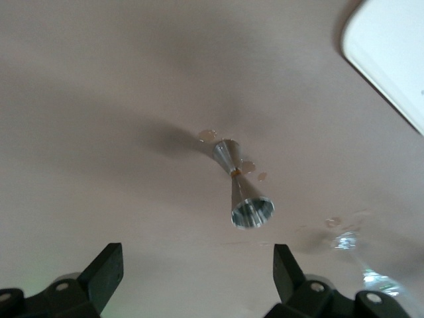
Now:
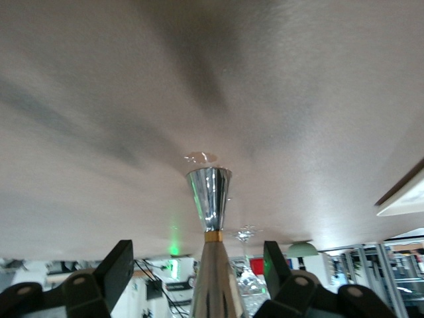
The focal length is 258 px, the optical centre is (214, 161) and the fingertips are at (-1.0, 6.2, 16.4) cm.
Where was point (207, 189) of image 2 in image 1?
[224, 154]
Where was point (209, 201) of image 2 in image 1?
[226, 157]
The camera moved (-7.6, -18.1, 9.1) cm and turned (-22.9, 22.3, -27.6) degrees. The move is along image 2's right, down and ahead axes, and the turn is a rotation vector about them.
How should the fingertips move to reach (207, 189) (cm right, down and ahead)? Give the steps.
Same point in image 1: (224, 154)
Lens distortion: small
With the camera's turn undone = (224, 154) rotated by (22.9, -22.3, 27.6) degrees = (149, 23)
Shift in y = 23 − 189 = -166 px
Pixels from centre = 23 − 161 = -138 px
Depth = (focal length × move down − pixels from centre × move ahead) / shift = (258 × (-18.1) − (-138) × 9.1) / (-166) = (-4669.8 − (-1255.8)) / (-166) = -3414 / (-166) = 20.6 cm
Right of the camera = (x − centre x) × depth / focal length = (207 − 214) × 20.6 / 258 = -0.6 cm
Down from the camera = (y − centre y) × depth / focal length = (189 − 161) × 20.6 / 258 = 2.2 cm
Offset = (right, down, depth) − fingertips = (-0.6, 2.2, 20.6) − (-1.0, 6.2, 16.4) = (0.4, -4.0, 4.2) cm
Between the fingers? no
